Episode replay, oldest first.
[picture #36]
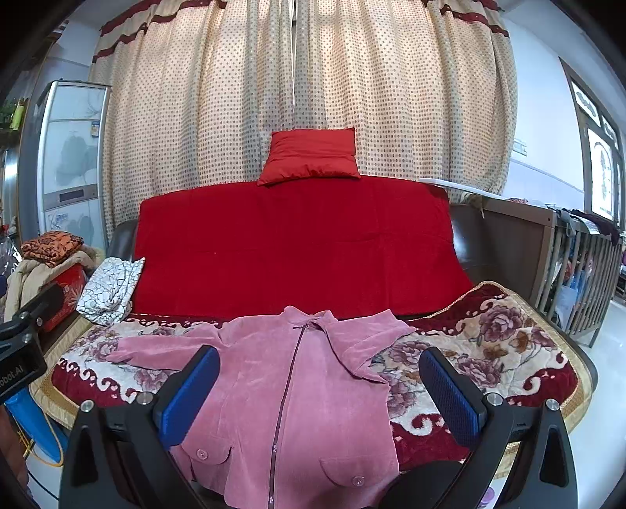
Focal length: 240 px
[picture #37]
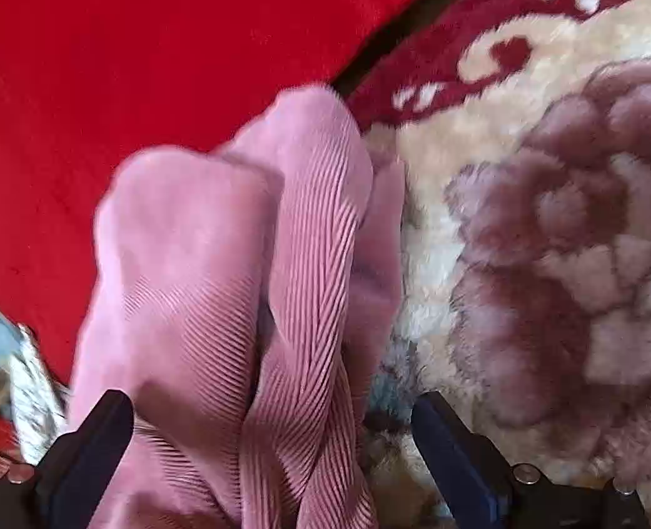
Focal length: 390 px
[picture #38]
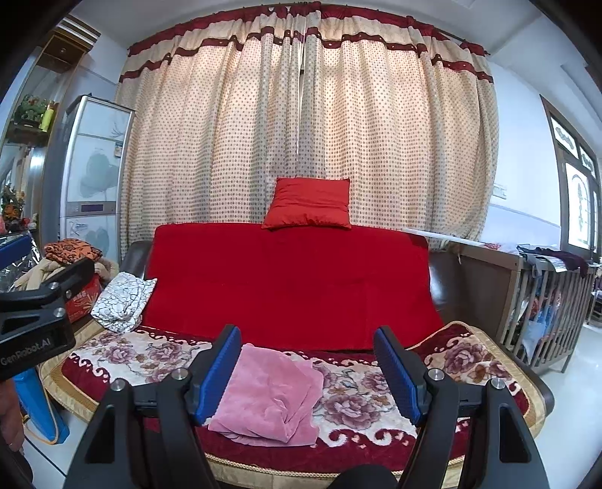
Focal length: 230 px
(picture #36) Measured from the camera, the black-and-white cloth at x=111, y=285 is 28 in away.
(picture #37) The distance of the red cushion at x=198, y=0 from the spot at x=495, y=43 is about 9 in.
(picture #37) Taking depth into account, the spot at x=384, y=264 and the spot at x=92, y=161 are 15 in apart.
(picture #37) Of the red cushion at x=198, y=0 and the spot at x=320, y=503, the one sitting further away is the red cushion at x=198, y=0.
